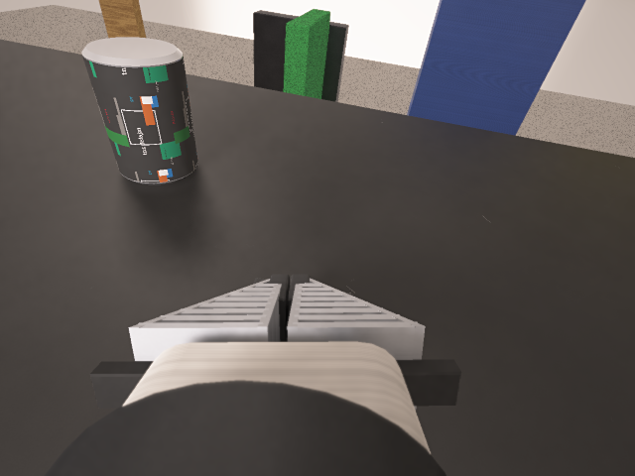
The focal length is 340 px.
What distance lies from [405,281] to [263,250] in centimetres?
11.5

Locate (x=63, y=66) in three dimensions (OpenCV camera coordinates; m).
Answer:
(-0.398, -0.269, 0.527)

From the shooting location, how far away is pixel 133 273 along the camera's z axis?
0.24 meters

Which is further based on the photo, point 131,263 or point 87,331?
point 131,263

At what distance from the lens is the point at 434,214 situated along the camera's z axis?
333 mm

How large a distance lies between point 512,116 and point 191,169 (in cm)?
156.0

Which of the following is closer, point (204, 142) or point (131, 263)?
point (131, 263)

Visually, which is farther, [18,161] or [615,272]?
[18,161]

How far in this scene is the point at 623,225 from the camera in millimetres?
356

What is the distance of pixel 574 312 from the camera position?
256 mm

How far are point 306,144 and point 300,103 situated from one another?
136 millimetres

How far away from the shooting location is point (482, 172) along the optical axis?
0.41 meters

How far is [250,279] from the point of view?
9.70 inches

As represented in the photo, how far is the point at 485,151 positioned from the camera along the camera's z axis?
1.512ft

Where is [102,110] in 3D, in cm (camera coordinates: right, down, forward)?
(-17.7, -10.5, 27.7)

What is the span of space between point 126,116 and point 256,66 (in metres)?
1.51

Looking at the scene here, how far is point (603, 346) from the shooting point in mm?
235
